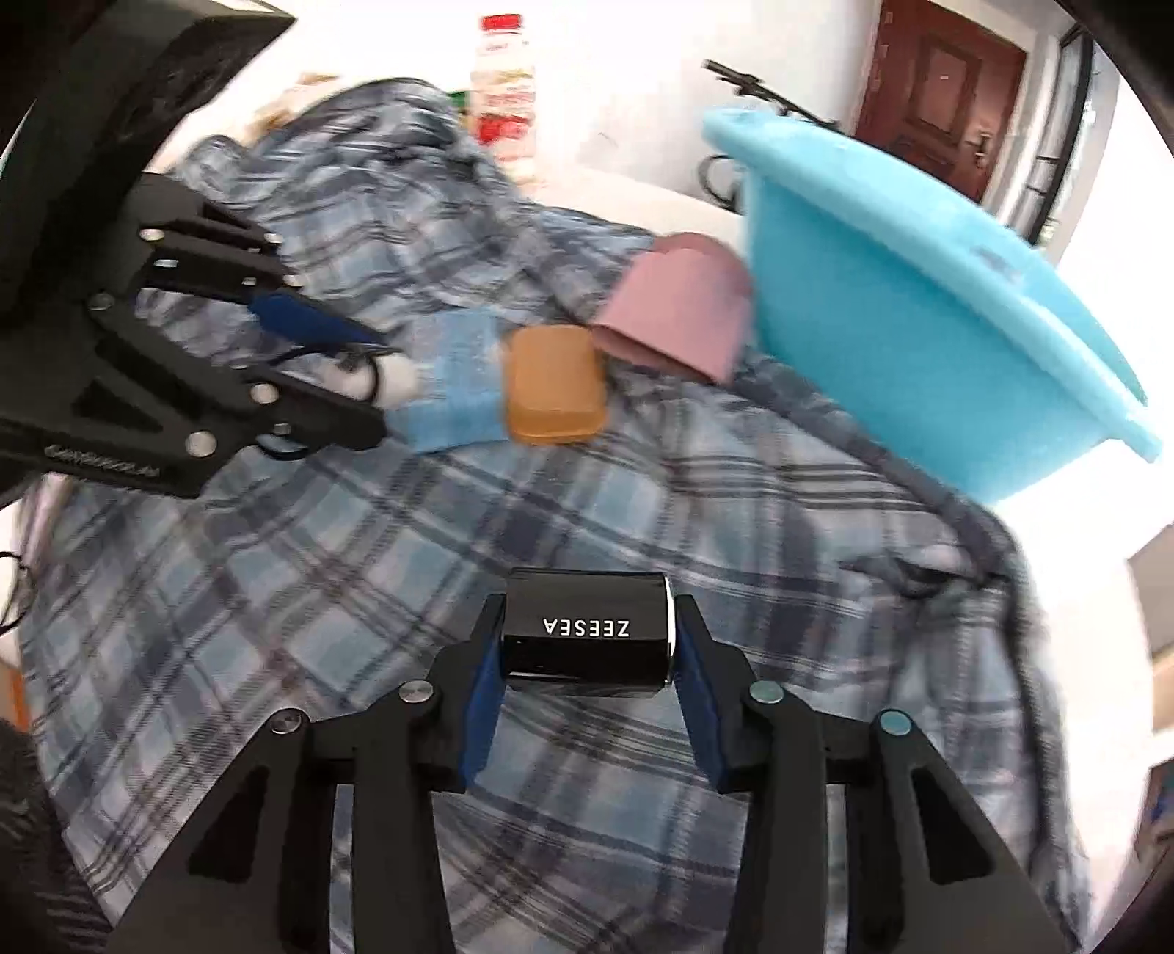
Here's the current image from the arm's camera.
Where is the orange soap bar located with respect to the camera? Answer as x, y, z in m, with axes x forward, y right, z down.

(0.180, -0.012, -0.038)

